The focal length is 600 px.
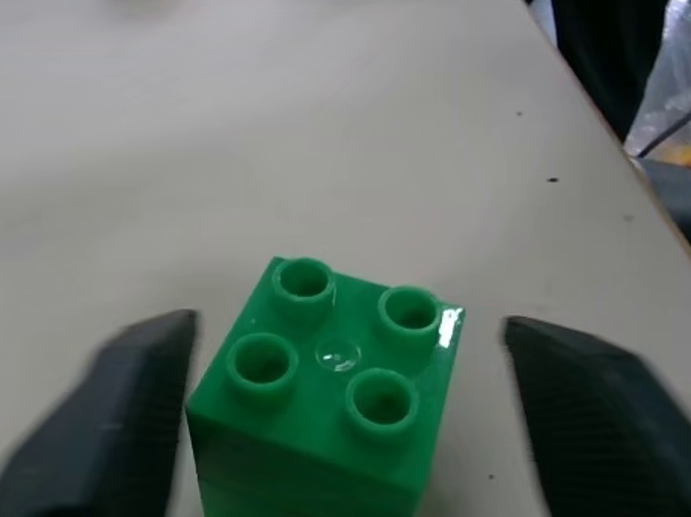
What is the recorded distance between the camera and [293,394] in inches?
3.34

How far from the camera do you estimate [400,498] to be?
7.8 cm

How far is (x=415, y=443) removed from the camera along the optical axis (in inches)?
3.21

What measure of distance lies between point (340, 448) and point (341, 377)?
12 millimetres

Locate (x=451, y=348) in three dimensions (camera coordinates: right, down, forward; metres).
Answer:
(0.017, 0.015, 0.097)

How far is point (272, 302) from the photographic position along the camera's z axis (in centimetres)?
9.7

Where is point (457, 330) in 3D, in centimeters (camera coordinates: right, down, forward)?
(1.9, 1.2, 10.1)

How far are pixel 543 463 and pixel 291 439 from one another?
0.129 ft

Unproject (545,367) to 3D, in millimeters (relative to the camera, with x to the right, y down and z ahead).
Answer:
(31, 17, 93)

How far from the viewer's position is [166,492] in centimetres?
8.3

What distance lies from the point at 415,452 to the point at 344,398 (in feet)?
0.041

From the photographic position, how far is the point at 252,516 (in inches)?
3.80

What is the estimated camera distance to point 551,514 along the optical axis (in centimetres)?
8.8

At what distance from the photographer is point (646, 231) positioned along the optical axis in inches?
7.19

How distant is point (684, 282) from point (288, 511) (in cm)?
13.0

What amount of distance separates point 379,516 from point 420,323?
0.032 metres

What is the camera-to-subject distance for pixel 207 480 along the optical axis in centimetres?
9.5

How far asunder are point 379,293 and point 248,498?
0.040 m
